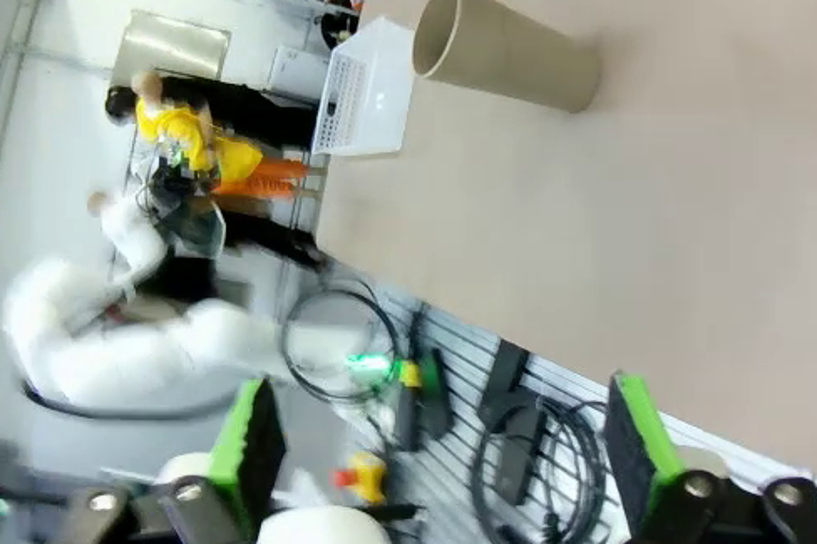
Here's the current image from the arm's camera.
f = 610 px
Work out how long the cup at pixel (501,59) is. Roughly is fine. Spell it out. seventeen centimetres
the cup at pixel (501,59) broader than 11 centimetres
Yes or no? no
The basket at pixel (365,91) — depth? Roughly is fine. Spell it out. one hundred eleven centimetres
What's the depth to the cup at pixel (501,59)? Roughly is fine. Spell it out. forty-eight centimetres
